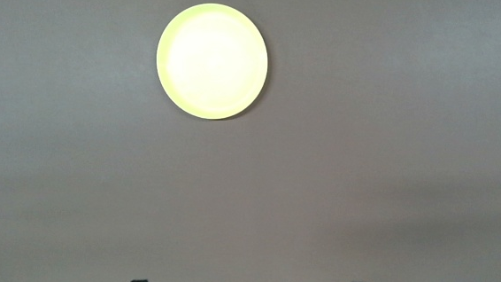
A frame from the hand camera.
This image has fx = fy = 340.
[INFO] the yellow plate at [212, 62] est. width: 7.2 in
